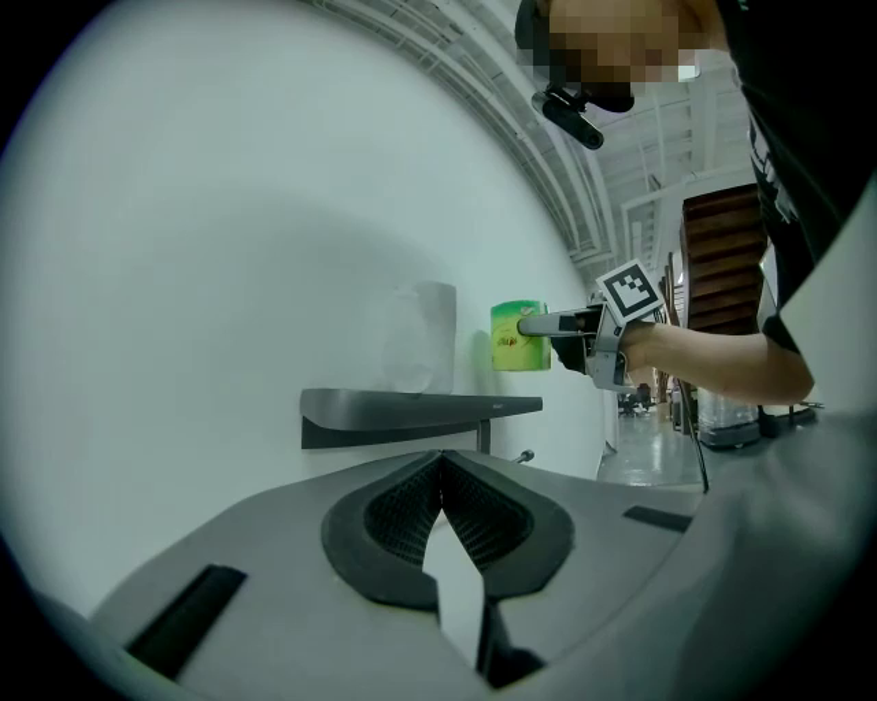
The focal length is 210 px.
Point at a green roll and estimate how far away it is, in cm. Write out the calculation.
Pixel: (517, 334)
Endpoints: (520, 300), (520, 371)
Span in the image = 371 - 300 = 71 px
Actual span ≈ 10.3 cm
Depth = focal length × actual span / span in the image = 210 × 10.3 / 71 = 30.5 cm
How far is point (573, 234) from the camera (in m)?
1.611
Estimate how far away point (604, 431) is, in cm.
205.1
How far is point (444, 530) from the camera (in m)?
0.228
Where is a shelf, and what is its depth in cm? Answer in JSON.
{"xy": [411, 412], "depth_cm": 11.9}
